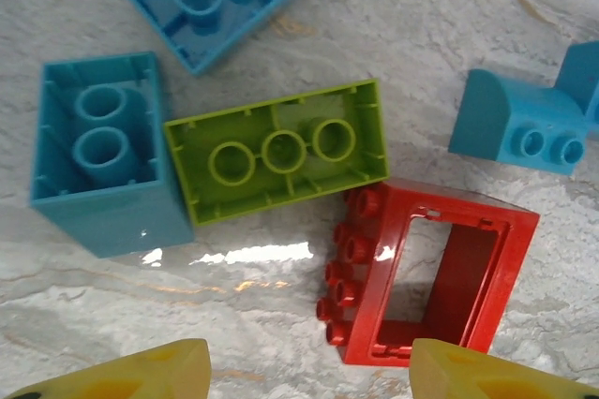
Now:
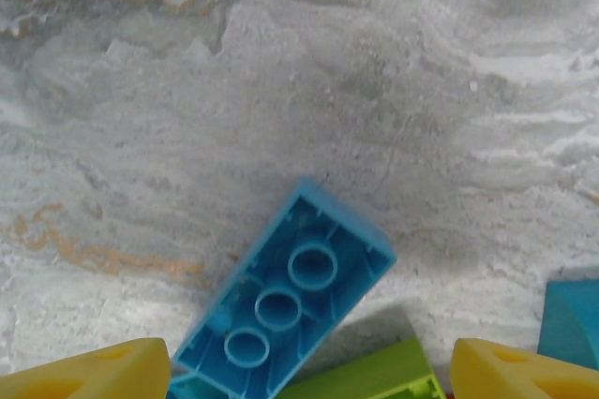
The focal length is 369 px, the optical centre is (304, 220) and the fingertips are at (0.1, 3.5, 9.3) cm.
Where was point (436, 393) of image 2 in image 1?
[374, 105]
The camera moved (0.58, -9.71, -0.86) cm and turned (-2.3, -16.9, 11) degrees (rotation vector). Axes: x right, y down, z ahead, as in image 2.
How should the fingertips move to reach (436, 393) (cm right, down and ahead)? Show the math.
In image 1: (374, 105)
Lens distortion: small
Corrected for the turn = (374, 105) rotated by (2.3, 16.9, -11) degrees = (470, 52)
Parallax in y = 52 - 393 = -341 px
Pixels from centre = 52 - 220 = -168 px
Depth = (focal length * move down - pixels from centre * move ahead) / parallax = (369 * (-9.71) - (-168) * (-0.86)) / (-341) = (-3582.99 - 144.48) / (-341) = -3727.47 / (-341) = 10.9 cm
Right of the camera = (x - centre x) * depth / focal length = (436 - 304) * 10.9 / 369 = 3.9 cm
Down from the camera = (y - centre y) * depth / focal length = (393 - 220) * 10.9 / 369 = 5.1 cm
From the fingertips = (right, down, depth) - fingertips = (3.9, 5.1, 10.9) - (0.1, 3.5, 9.3) = (3.8, 1.6, 1.6) cm
Between the fingers? no
